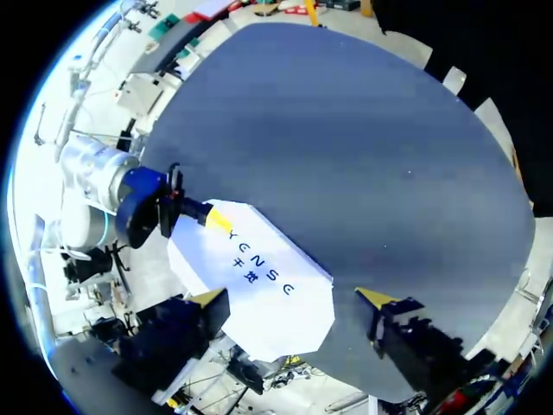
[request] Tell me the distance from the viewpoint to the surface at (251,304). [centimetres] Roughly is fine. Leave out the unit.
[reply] 19
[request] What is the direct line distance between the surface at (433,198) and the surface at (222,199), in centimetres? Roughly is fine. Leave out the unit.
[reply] 41
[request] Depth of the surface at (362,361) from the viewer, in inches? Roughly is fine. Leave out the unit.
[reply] 11
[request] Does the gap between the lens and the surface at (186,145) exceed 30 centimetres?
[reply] Yep
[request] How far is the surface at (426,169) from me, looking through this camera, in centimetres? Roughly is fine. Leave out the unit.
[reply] 24
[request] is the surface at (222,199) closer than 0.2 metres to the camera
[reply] Nope
